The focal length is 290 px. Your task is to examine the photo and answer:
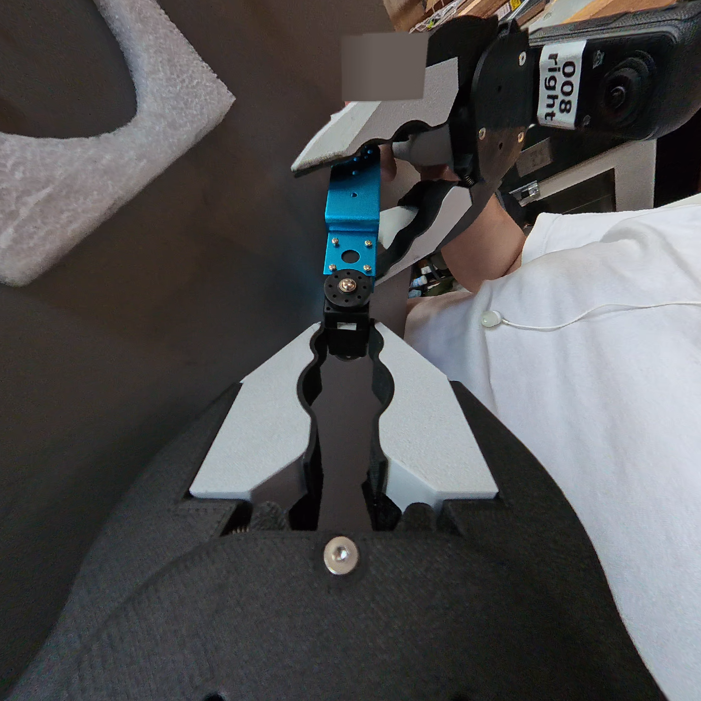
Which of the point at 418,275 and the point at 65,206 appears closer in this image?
the point at 65,206

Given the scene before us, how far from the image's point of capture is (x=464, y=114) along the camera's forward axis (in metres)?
0.169

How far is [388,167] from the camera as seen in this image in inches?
8.56

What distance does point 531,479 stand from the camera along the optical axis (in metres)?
0.066

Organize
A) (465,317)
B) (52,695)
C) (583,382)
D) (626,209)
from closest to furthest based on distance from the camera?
(52,695)
(583,382)
(465,317)
(626,209)

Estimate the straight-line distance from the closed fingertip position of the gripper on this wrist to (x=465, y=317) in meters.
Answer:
0.139

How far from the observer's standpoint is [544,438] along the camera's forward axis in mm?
176

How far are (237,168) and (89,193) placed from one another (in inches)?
3.11

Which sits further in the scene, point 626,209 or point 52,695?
point 626,209

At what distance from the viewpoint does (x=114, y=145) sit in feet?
0.297

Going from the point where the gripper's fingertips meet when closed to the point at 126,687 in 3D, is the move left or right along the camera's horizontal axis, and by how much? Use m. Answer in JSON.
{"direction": "left", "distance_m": 0.028}

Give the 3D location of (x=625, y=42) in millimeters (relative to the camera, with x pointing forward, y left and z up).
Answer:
(131, -122, 137)

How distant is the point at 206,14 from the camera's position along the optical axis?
0.148 metres

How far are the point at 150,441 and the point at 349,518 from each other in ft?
0.359

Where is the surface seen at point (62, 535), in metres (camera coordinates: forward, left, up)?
(0.074, 0.073, -0.047)

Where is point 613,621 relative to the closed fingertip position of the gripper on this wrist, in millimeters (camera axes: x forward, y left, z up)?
(-107, -41, -57)

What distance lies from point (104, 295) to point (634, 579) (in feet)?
0.827

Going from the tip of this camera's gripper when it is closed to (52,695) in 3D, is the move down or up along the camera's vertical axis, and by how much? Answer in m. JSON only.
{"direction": "down", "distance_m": 0.061}

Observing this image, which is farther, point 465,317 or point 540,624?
point 465,317

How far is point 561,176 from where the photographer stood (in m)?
4.175

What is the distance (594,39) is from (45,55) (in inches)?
8.88

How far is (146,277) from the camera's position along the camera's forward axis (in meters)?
0.102

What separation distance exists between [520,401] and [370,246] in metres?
0.143

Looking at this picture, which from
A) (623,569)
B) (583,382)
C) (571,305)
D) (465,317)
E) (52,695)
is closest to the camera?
(52,695)

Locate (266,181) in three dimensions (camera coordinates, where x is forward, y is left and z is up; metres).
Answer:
(0.159, 0.045, 0.092)

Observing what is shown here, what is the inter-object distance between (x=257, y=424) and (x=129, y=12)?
0.151 m

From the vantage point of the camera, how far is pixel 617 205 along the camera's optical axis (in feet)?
13.598
